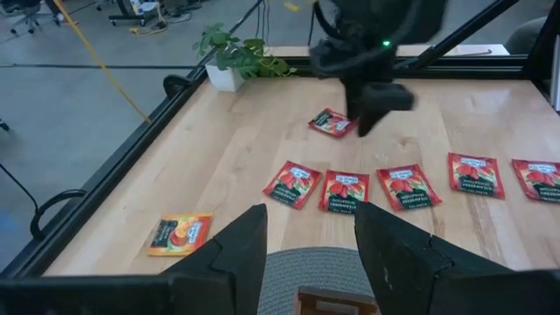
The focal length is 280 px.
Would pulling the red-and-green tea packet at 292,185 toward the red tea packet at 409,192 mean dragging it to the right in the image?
Yes
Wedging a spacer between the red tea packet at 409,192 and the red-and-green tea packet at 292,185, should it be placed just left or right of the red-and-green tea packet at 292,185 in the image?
Right
